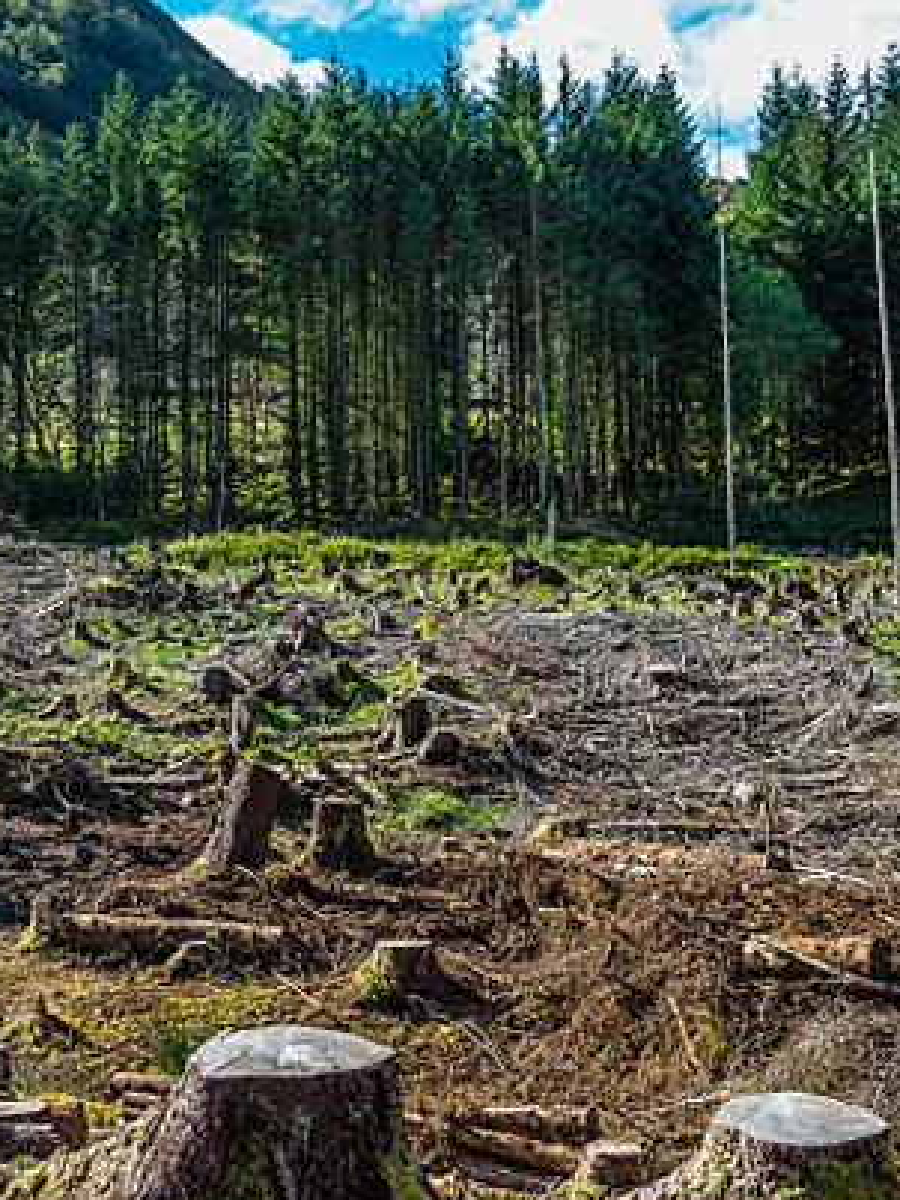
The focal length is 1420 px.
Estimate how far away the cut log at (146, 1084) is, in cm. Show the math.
Edges: (108, 1083), (173, 1085)
True span ≈ 25.4 cm
Apparent span = sqrt((173 - 108)^2 + (1085 - 1083)^2) = 65 px
Distance = focal length * true span / apparent span = 1420 * 25.4 / 65 = 554.9 cm
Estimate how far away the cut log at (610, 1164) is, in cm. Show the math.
Edges: (579, 1165), (649, 1171)
True span ≈ 20.4 cm
Apparent span = sqrt((649 - 579)^2 + (1171 - 1165)^2) = 70 px
Distance = focal length * true span / apparent span = 1420 * 20.4 / 70 = 413.8 cm
